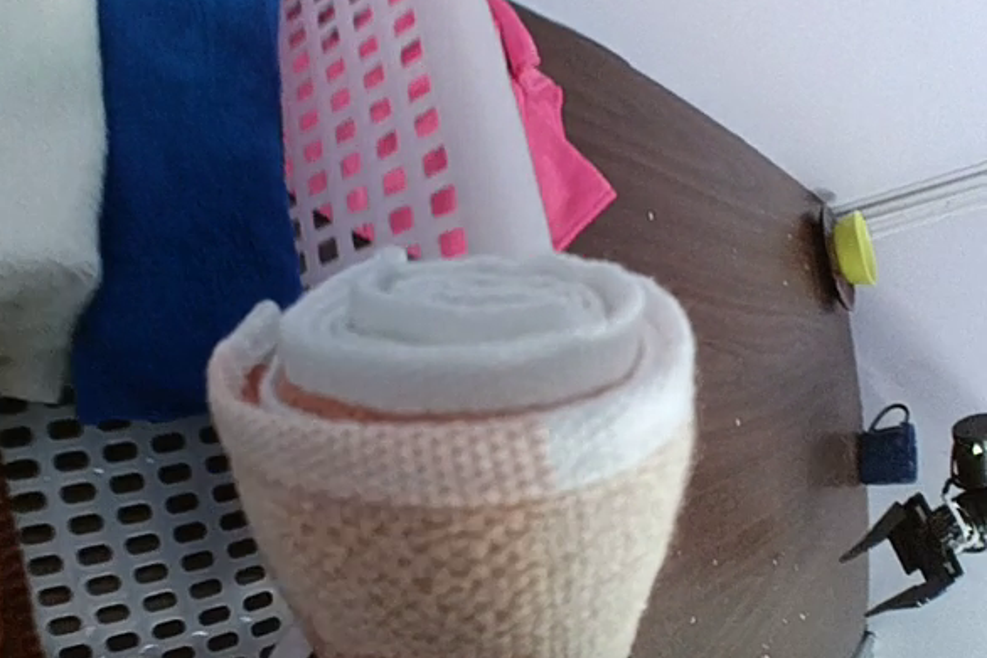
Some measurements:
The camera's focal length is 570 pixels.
Prompt: Is the basket at <162, 615> less than 7 cm away from the gripper tips or not? Answer in JSON.
Response: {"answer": false}

Prompt: How far forward, along the gripper's axis, is the towel at <196, 224> from the tips of the jaws (centimetres)? Answer in JSON.
Response: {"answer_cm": 6.3}

Prompt: how far sideways is the towel at <196, 224> from the tool tip
Give it in centimetres. Answer in JSON. Use signs: + is right.
Response: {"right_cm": -6.7}

